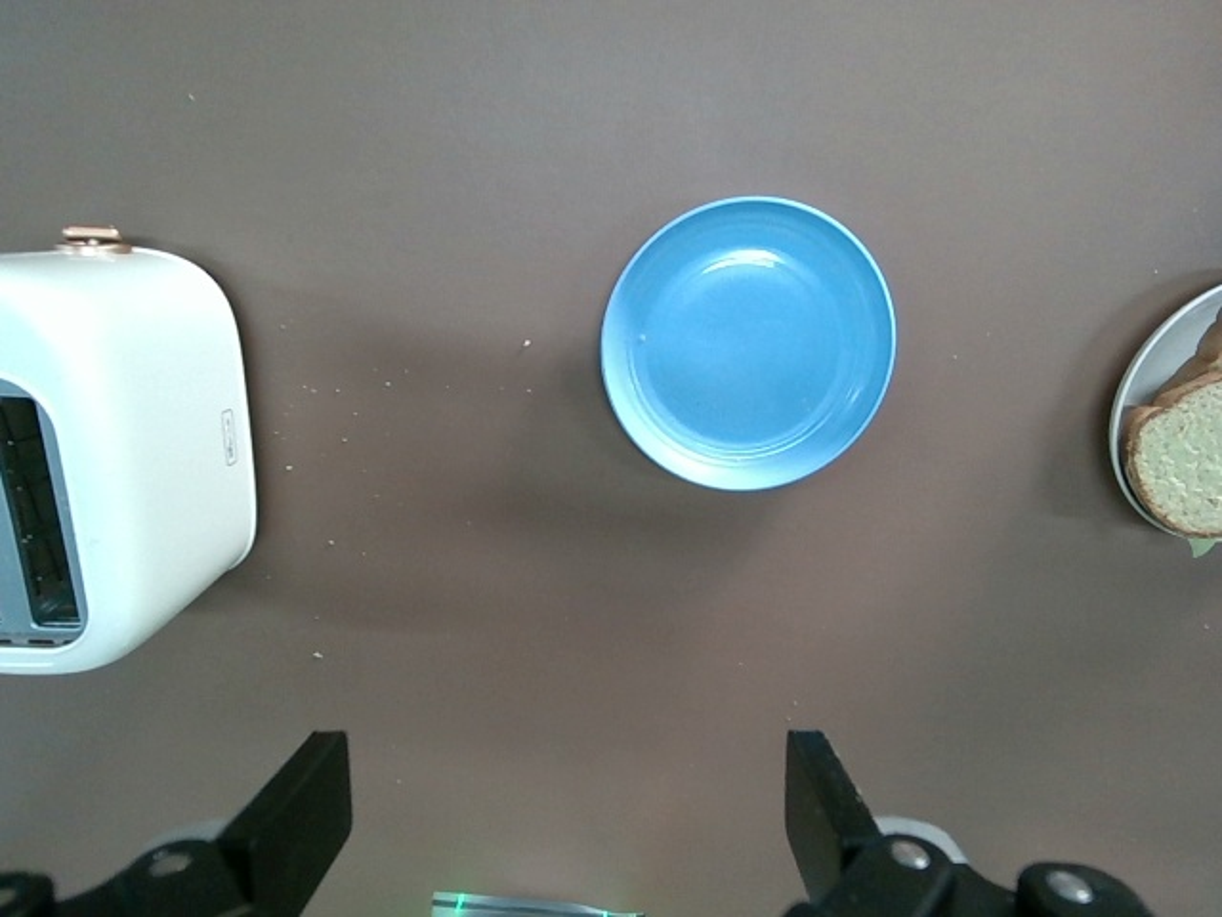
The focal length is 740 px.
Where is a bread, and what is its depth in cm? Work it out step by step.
Pixel: (1173, 438)
Edge pixels: (1173, 386), (1173, 530)
Size in pixels = 530 - 386 = 144 px
Real size ~ 10.4 cm
Depth = focal length * real size / size in pixels = 740 * 10.4 / 144 = 53.4 cm
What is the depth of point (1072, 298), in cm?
51.3
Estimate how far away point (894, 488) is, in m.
0.55
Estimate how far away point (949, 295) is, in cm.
51.1
